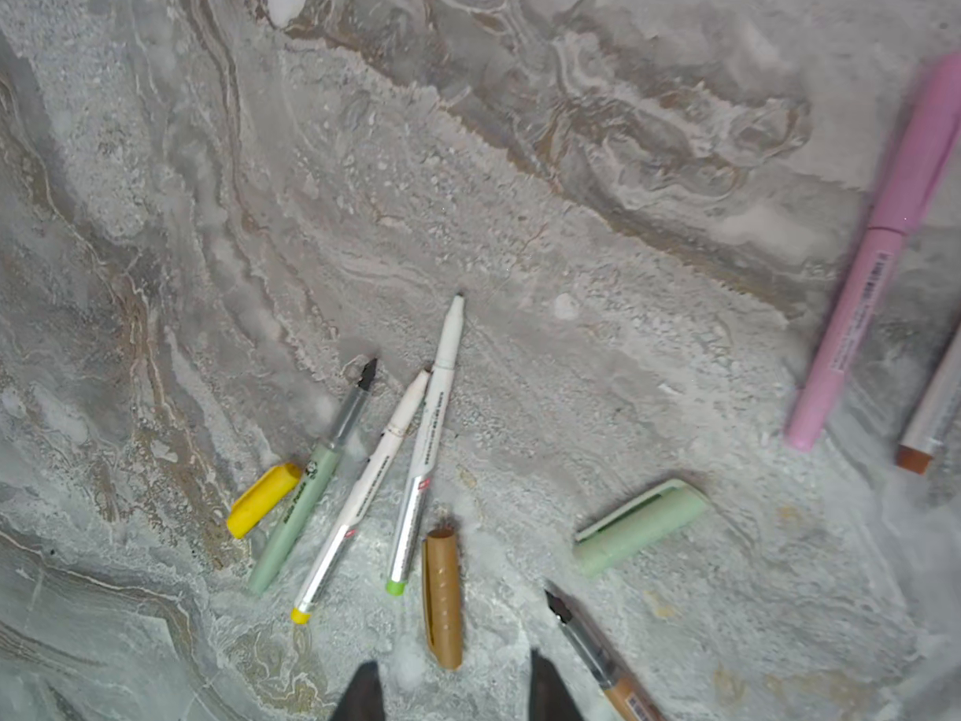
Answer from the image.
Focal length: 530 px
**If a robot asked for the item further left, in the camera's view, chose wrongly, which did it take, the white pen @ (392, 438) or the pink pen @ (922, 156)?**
the pink pen

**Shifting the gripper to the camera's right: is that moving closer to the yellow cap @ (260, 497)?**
no

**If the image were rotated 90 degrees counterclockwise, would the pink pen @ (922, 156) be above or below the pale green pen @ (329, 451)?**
above

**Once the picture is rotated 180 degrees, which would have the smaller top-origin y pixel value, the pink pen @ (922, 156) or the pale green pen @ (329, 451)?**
the pale green pen

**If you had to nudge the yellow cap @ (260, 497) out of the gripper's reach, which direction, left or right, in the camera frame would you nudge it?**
left

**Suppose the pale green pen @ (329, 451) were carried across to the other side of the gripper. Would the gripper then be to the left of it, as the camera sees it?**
yes

